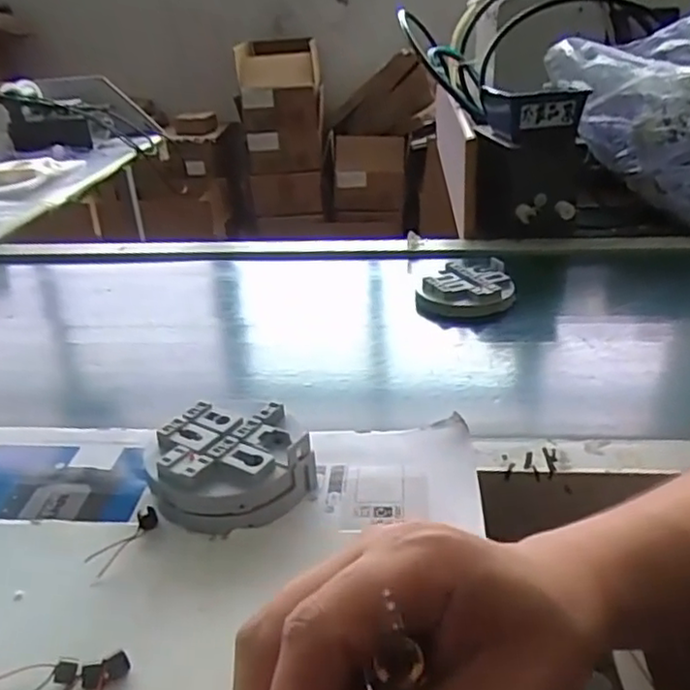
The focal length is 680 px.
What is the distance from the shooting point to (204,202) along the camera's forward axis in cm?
227.2

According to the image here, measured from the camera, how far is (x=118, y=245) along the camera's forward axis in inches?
35.92

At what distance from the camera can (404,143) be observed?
2.521m

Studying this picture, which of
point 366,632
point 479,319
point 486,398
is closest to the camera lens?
point 366,632

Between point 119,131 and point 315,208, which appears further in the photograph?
point 315,208

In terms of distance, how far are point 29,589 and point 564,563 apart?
0.987 feet

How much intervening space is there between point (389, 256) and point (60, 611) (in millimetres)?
594

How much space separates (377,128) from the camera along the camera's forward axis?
2.542 meters

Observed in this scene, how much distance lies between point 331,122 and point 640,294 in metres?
1.967

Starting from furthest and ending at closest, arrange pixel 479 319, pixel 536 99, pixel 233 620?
pixel 536 99
pixel 479 319
pixel 233 620

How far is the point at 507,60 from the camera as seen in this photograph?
3.610 feet

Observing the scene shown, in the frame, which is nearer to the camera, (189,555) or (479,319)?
(189,555)

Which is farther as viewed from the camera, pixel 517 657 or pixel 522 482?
pixel 522 482

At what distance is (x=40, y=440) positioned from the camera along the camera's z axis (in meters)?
0.515

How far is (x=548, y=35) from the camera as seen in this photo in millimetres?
1104

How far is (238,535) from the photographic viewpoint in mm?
416

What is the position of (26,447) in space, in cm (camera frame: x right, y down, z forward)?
(-23.6, 7.6, 50.7)

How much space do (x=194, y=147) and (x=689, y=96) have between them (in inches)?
77.85

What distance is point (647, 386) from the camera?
117.4 centimetres

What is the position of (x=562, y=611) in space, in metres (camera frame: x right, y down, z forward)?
(0.068, 0.083, 0.214)

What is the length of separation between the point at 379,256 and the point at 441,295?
0.179m

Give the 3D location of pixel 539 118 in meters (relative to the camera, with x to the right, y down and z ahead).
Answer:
(0.244, -0.284, 0.860)

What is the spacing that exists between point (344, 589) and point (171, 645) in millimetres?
200
